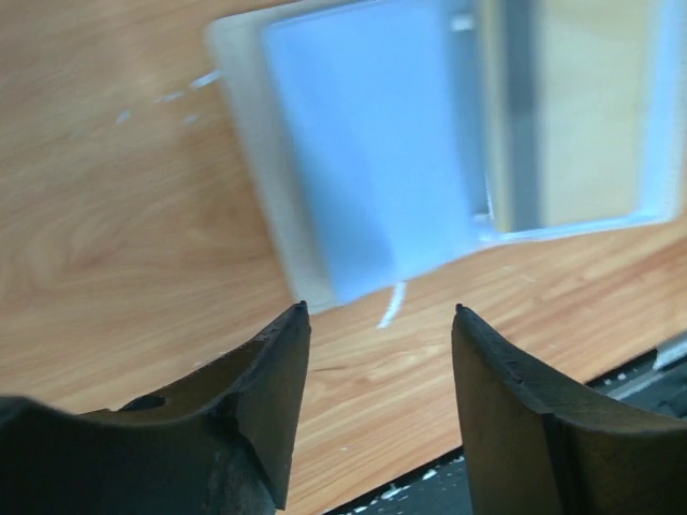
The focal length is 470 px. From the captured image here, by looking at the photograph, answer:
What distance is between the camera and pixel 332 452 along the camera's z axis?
0.224 meters

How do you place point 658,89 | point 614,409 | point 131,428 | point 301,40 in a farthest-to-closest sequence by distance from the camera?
point 658,89 > point 301,40 > point 614,409 > point 131,428

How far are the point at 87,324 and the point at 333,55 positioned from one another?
12.3 cm

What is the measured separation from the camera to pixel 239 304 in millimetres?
179

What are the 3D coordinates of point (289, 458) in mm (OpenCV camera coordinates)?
(-13, 50, 116)

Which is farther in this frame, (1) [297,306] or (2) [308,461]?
(2) [308,461]

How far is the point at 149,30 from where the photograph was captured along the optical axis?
0.446ft

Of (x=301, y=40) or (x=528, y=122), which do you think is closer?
(x=301, y=40)

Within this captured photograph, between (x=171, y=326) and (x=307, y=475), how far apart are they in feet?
0.348

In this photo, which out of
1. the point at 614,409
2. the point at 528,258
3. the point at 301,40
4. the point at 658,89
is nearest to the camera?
the point at 614,409

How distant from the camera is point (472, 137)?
0.164 meters

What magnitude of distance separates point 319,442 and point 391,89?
0.160 m

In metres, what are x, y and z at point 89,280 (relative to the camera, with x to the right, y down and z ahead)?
(-0.084, 0.008, 0.161)

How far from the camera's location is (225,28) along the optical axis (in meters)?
0.140

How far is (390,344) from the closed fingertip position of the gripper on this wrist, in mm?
61

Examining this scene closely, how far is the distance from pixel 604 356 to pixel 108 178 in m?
0.254

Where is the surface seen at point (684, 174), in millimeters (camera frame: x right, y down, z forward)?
(164, -40, 208)

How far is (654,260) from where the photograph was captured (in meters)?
0.227

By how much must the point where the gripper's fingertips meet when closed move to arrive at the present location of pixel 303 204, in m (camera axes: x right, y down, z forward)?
(-0.026, -0.038, 0.020)

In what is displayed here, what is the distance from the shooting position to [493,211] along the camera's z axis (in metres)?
0.178

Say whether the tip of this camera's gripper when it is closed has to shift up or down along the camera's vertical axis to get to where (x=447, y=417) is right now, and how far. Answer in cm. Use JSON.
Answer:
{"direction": "down", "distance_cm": 6.4}

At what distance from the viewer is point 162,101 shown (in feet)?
0.473

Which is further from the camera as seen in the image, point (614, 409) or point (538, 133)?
point (538, 133)

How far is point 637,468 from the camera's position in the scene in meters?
0.044

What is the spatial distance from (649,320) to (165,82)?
0.263 metres

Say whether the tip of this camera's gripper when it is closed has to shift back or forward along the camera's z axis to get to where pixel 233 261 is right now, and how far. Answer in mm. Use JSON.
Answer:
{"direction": "forward", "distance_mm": 22}
